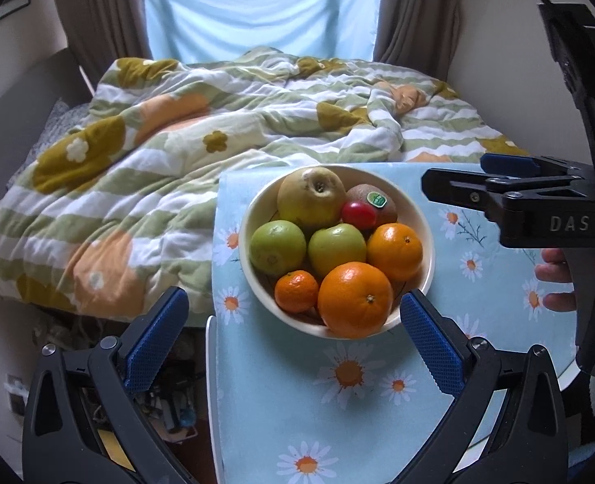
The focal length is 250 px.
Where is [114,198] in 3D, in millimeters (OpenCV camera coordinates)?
(-465, -98, 511)

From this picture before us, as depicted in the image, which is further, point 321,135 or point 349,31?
point 349,31

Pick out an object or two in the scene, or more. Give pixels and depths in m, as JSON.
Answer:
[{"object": "cream bowl", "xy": [426, 229], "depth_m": 0.246}, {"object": "small mandarin", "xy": [296, 290], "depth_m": 0.197}, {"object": "daisy-print blue tablecloth", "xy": [338, 417], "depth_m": 0.185}, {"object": "small red tomato", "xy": [359, 215], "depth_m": 0.238}]

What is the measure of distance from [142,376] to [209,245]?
1.340 ft

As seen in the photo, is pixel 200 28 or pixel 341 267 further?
pixel 200 28

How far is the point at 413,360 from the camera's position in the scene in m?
0.210

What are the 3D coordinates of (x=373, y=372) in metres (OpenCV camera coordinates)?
(0.071, 0.124, 0.207)

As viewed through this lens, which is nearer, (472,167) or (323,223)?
(323,223)

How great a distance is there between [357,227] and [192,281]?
32.5 cm

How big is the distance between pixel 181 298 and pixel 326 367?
0.159 m

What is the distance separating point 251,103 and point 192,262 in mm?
561

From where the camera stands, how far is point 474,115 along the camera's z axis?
73.2cm

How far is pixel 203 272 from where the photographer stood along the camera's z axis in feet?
1.423

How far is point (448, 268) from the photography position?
10.28 inches

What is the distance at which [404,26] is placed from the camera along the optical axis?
0.870 m

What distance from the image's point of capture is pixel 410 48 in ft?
3.300

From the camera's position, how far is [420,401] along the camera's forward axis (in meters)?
0.188

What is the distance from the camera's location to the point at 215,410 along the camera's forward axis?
0.167m
